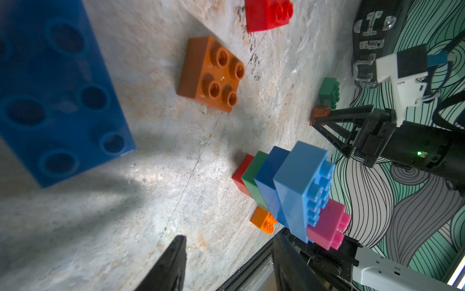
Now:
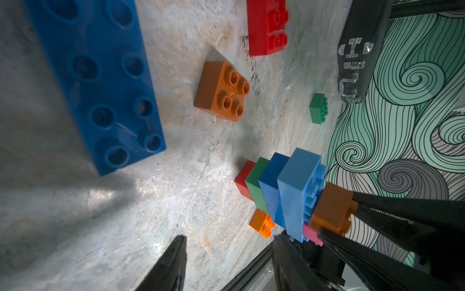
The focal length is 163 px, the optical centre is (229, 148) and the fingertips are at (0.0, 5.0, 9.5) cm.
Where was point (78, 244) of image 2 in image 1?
[39, 260]
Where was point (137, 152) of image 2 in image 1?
[91, 156]
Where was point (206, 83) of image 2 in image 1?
[190, 65]
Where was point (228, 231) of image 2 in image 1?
[226, 229]
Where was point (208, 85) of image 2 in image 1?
[192, 68]
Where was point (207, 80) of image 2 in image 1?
[191, 62]
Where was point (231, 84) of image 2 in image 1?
[220, 67]
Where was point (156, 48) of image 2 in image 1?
[119, 20]
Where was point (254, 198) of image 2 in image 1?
[253, 196]
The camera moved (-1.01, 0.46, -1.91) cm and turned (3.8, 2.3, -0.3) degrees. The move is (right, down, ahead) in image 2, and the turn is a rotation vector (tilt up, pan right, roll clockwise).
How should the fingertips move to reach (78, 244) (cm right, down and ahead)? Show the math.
In image 1: (39, 260)
Lens distortion: small
Corrected for the turn = (39, 260) rotated by (-3.8, -2.3, 0.3) degrees = (11, 282)
Shift in x = 11 - 78 = -67 px
Pixels from centre = 11 - 229 = -218 px
Depth = (focal length × move right - pixels from centre × move ahead) / shift = (163 × (-1.01) - (-218) × (-1.91)) / (-67) = (-164.63 - 416.38) / (-67) = -581.01 / (-67) = 8.7 cm
Right of the camera ≈ -8.1 cm
Down from the camera ≈ 4.8 cm
From the fingertips = (right, down, depth) - fingertips = (-8.1, 4.8, 8.7) - (0.0, 5.0, 9.5) = (-8.1, -0.2, -0.8) cm
If I closed now, would that point be between the fingertips? no
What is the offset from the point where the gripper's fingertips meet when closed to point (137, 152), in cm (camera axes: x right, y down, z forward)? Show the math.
In image 1: (91, 156)
Lens distortion: small
Corrected for the turn = (91, 156) rotated by (-3.8, -2.3, 0.3) degrees = (78, 167)
Shift in x = 78 - 137 = -59 px
Pixels from centre = 78 - 229 = -151 px
Depth = (focal length × move right - pixels from centre × move ahead) / shift = (163 × (-1.01) - (-151) × (-1.91)) / (-59) = (-164.63 - 288.41) / (-59) = -453.04 / (-59) = 7.7 cm
Right of the camera = (x - centre x) × depth / focal length = (137 - 229) × 7.7 / 163 = -4.3 cm
Down from the camera = (y - centre y) × depth / focal length = (152 - 148) × 7.7 / 163 = 0.2 cm
From the fingertips = (right, down, depth) - fingertips = (-4.3, 0.2, 7.7) - (0.0, 5.0, 9.5) = (-4.3, -4.8, -1.8) cm
If I closed now, would that point be between the fingertips? no
